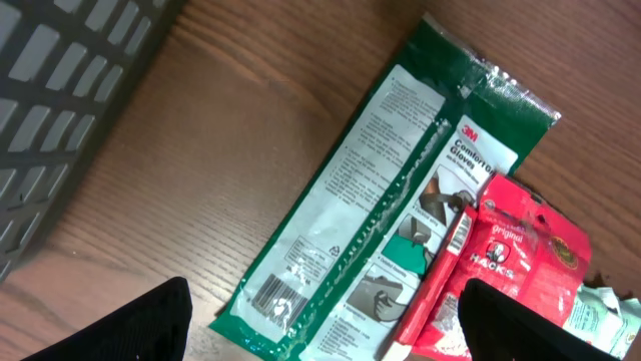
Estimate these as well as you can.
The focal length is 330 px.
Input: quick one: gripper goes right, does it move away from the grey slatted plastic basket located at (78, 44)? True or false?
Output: True.
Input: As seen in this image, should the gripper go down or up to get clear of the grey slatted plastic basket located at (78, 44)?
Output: down
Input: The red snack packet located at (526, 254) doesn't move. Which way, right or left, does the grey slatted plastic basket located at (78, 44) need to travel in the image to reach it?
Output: right
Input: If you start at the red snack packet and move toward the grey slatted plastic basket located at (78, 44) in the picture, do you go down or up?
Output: up
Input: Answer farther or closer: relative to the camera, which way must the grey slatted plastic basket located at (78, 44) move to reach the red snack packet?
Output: farther
